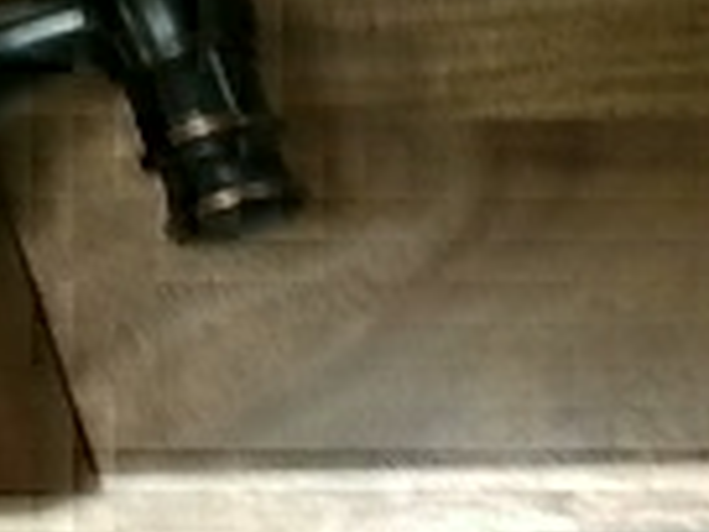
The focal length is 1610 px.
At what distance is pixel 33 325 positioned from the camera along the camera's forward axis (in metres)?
0.331

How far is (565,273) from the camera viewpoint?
0.331 metres

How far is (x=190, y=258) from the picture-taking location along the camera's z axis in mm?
340

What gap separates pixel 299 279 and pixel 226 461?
0.132 ft

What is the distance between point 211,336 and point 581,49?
9.7 centimetres

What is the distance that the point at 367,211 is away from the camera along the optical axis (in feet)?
1.106

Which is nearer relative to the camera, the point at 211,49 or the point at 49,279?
the point at 211,49

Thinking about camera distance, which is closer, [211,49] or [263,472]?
[211,49]

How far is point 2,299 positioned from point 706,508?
0.144 metres

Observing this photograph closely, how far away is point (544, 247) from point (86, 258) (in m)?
0.094

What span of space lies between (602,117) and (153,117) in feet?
0.338

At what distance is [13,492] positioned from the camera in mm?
281

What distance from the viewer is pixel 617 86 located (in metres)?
0.334

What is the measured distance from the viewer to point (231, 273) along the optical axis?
339mm

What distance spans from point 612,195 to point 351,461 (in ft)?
0.253

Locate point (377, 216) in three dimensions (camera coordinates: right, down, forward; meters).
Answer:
(0.005, -0.010, 0.337)

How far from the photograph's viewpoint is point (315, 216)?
13.31 inches

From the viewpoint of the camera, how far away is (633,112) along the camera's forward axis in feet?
1.092

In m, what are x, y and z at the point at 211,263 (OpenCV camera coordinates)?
(-0.029, 0.000, 0.339)

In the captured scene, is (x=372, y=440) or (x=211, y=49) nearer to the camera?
(x=211, y=49)

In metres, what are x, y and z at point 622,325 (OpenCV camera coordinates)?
(0.055, 0.012, 0.328)
